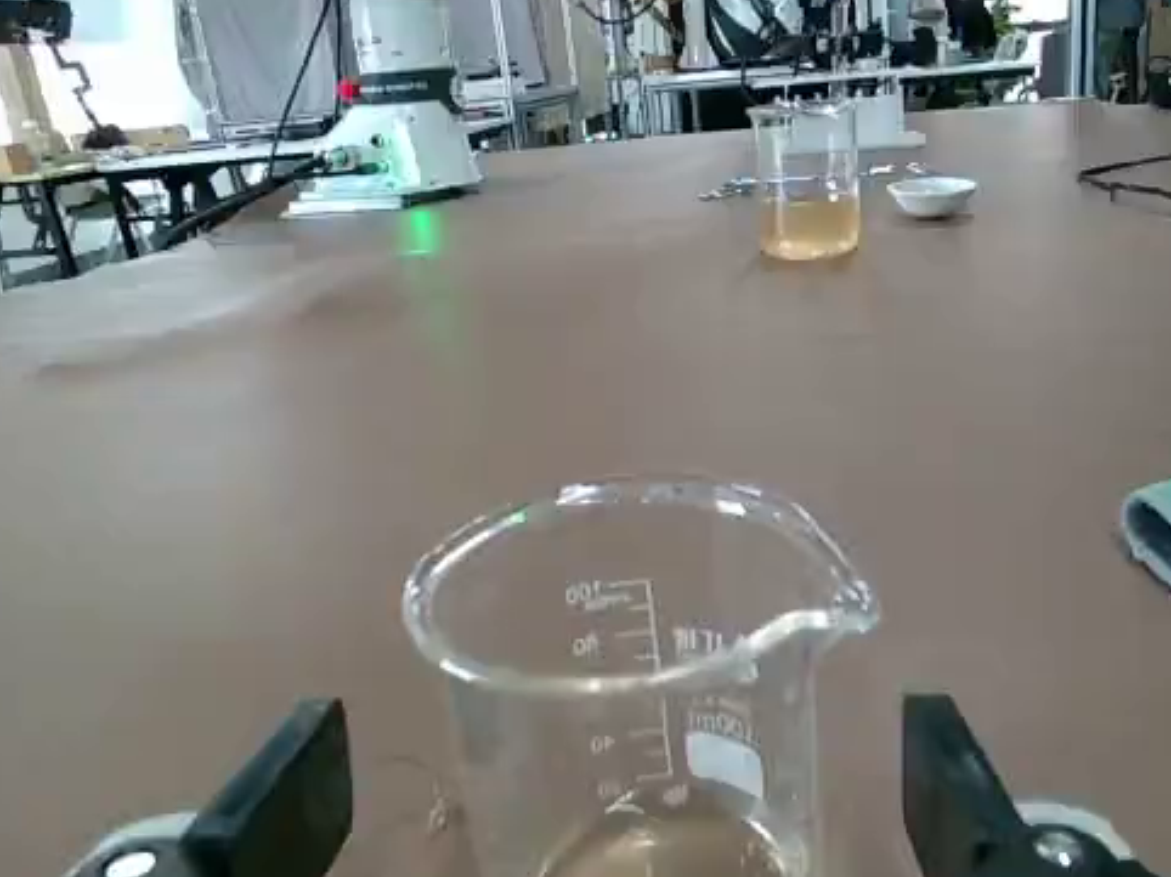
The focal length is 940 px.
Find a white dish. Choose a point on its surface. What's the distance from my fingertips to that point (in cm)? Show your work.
Where the fingertips would meet: at (634, 700), depth ≈ 15.6 cm
White dish: at (921, 195), depth ≈ 72.2 cm
Forward = object depth − fingertip depth = 72.2 − 15.6 = 56.6 cm
Right of the fingertips ≈ 19.0 cm
Down from the fingertips ≈ -18.9 cm
Distance = √(forward² + right² + down²) = √(56.6² + 19.0² + (-18.9)²) = 62.6 cm
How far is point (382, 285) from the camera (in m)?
0.685
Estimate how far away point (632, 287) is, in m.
0.608
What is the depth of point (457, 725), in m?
0.201
